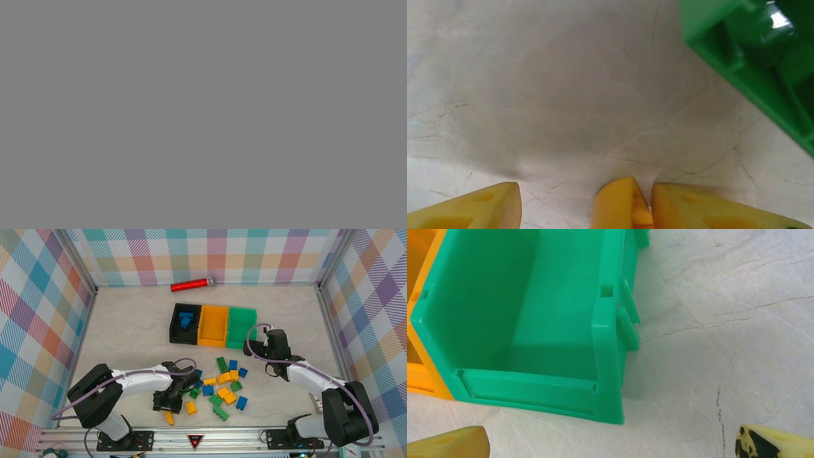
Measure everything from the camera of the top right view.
jaw alignment to the upturned green brick near (x=765, y=32) (mm; use signs: + is right and down): [31, -58]
